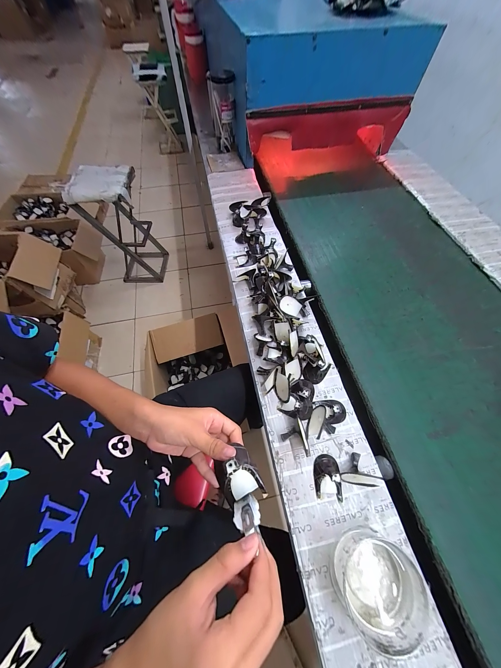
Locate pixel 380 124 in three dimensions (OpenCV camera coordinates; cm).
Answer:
(53.1, -86.1, 89.3)

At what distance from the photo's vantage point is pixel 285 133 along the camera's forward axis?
0.885 meters

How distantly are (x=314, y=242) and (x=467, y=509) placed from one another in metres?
0.743

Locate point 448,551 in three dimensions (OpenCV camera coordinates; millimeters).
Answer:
(350, 387, 387)

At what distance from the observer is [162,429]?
285 millimetres

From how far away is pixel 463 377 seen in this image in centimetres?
53.5

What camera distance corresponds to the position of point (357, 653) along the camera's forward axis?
321 millimetres

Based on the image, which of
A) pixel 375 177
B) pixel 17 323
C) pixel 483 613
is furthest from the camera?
pixel 375 177

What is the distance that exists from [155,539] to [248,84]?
4.170ft

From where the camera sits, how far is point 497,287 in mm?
670

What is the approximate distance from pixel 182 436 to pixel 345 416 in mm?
351

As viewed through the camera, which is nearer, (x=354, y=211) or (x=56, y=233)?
(x=354, y=211)

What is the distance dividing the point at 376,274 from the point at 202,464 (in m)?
0.695

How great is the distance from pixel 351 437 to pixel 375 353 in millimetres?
229

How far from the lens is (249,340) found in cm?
55.8

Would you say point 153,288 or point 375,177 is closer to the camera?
point 375,177

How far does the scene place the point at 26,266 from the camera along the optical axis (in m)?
1.138

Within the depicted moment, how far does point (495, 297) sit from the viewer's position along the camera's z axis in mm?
657

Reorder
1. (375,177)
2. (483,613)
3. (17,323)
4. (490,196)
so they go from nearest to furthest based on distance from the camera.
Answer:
(17,323)
(483,613)
(375,177)
(490,196)

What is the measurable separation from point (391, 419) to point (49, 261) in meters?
1.692

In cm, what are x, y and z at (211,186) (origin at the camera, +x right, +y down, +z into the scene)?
(-15.9, -60.1, 89.1)

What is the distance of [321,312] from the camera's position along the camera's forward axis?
0.613m

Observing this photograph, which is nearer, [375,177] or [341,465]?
[341,465]
